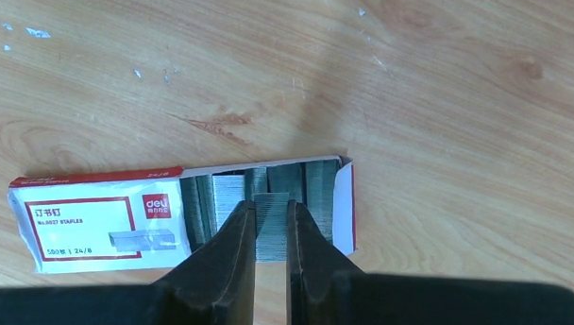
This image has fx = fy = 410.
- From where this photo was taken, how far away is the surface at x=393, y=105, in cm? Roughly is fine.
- approximately 15 cm
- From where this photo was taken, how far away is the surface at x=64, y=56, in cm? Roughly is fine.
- approximately 14 cm
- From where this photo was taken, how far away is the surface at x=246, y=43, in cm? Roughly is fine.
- approximately 14 cm
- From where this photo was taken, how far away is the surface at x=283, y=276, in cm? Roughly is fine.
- approximately 18 cm
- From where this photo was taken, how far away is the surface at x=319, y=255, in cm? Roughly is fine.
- approximately 9 cm
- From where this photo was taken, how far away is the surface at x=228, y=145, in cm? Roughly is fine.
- approximately 16 cm
